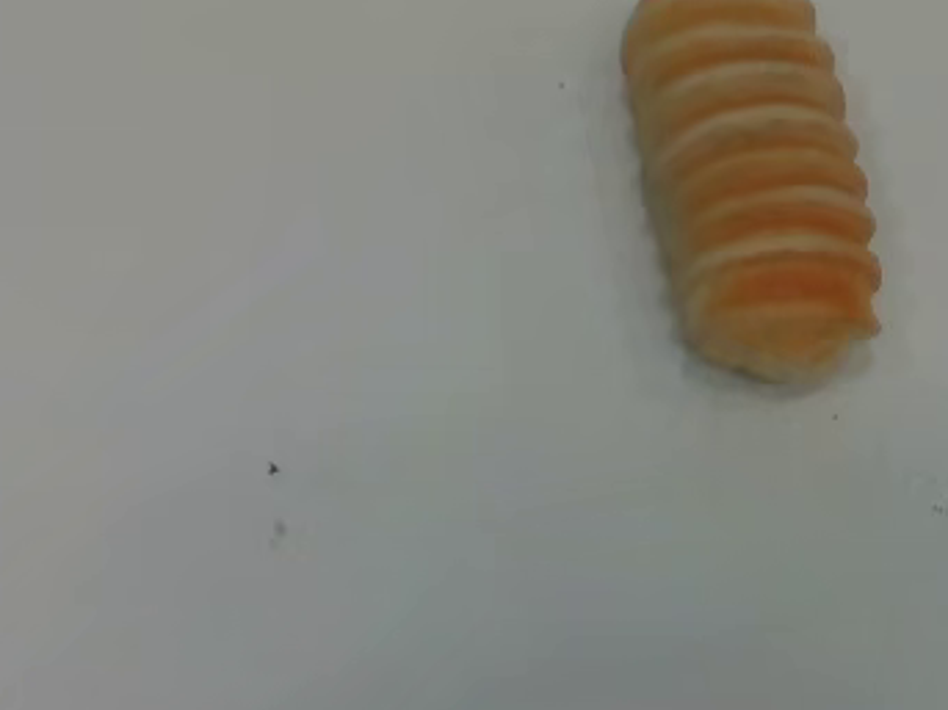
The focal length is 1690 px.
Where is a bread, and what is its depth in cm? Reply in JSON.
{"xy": [755, 180], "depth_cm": 48.0}
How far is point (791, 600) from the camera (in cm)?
46.8
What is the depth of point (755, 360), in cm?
48.1
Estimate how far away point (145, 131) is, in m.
0.554
